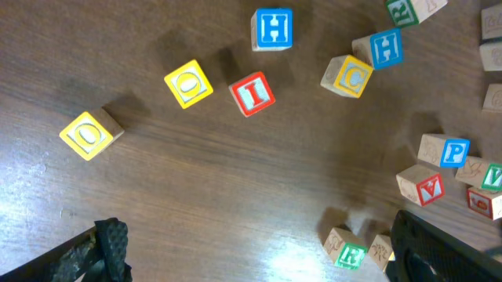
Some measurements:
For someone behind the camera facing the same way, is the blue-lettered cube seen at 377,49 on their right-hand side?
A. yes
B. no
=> A
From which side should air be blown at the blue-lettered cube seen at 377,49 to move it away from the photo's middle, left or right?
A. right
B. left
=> B
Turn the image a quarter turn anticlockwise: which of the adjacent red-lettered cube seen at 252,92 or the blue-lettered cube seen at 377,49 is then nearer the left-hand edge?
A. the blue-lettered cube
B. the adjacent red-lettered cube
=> A
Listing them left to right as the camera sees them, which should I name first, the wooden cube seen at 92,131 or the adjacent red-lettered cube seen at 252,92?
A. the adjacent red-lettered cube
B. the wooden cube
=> B
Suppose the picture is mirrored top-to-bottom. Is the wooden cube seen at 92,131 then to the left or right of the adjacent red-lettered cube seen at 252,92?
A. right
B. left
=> B
